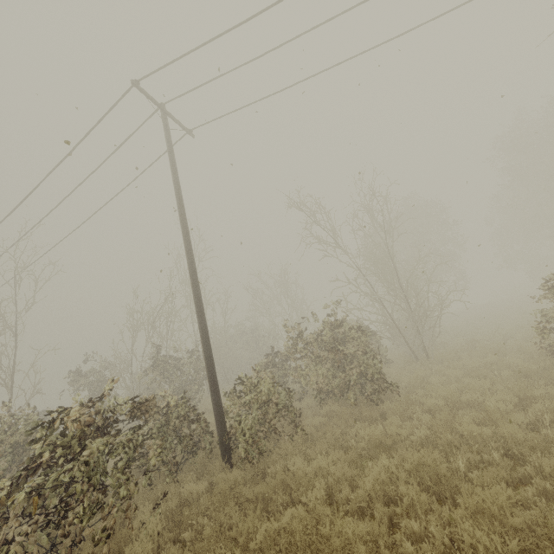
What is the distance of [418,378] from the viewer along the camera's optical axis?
10.7m

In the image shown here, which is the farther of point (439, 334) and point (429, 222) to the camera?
point (429, 222)

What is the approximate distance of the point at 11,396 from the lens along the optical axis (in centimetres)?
1361

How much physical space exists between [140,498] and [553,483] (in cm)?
817

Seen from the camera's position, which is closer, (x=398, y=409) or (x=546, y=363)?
(x=398, y=409)

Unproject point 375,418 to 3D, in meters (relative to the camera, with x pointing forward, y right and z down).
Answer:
(8.35, 2.96, 4.27)

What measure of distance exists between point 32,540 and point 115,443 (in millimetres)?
1682

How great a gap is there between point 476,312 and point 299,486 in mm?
30400

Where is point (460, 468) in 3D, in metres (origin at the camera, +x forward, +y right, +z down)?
(4.80, 3.18, 3.33)

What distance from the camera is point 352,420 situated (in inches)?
332

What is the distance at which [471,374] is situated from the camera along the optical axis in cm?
926

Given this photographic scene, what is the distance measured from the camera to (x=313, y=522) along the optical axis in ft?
13.0

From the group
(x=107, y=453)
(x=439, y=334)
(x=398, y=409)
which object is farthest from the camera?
(x=439, y=334)

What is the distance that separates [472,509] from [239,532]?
11.3 feet

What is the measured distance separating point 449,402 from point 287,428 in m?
4.81

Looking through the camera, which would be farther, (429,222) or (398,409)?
(429,222)

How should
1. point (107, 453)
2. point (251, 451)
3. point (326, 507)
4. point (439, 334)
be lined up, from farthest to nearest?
point (439, 334), point (251, 451), point (107, 453), point (326, 507)

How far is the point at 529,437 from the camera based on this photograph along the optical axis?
506 centimetres

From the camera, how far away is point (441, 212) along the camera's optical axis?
3047 centimetres

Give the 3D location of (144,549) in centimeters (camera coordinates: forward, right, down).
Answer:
(460, -221, 452)

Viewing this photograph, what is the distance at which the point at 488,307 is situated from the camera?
32344 mm

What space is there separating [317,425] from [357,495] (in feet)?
13.5

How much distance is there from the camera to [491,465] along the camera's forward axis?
16.9 feet
